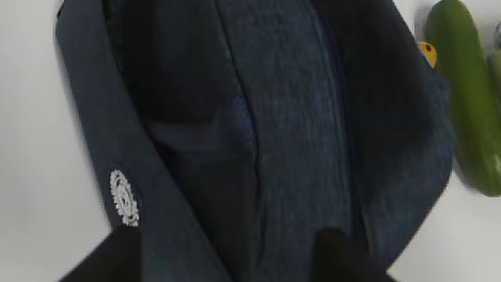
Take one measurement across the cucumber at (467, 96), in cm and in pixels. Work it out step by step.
Real size: about 16.5 cm
Opposite edges: (440, 1), (496, 196)
Size in the image = sqrt((496 - 440)^2 + (196 - 1)^2) = 203 px
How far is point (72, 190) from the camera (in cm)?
31.3
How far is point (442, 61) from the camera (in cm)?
41.4
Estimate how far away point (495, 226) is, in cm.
38.4
